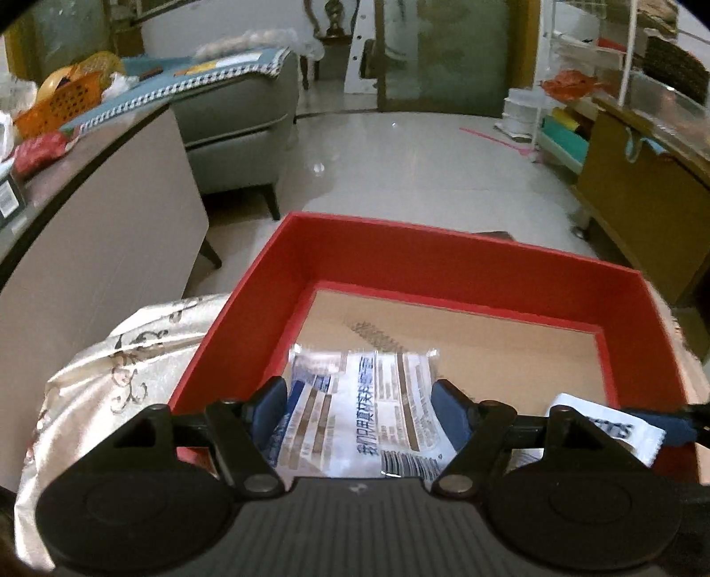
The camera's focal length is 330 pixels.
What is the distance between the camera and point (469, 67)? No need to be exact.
Roughly 50 in
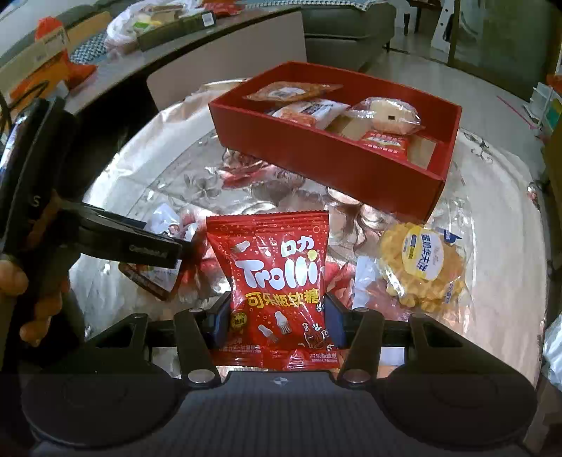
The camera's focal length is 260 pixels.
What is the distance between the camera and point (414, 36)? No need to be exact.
Roughly 65 in
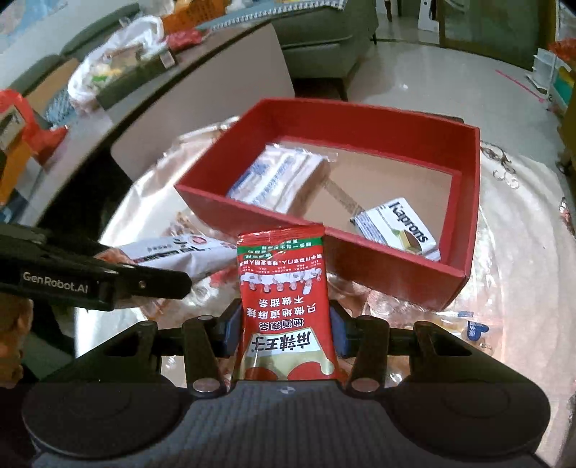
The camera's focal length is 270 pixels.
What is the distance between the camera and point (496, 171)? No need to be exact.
Roughly 10 in
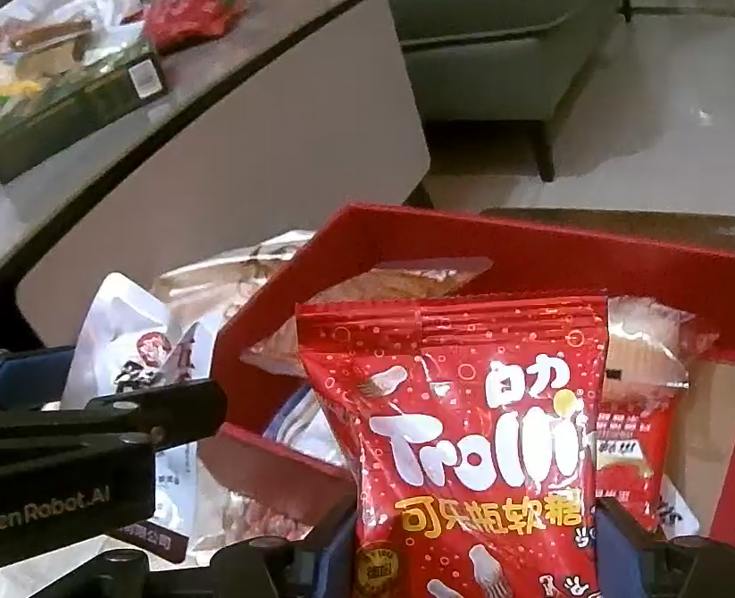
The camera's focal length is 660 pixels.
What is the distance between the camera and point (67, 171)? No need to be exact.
Roughly 20 in
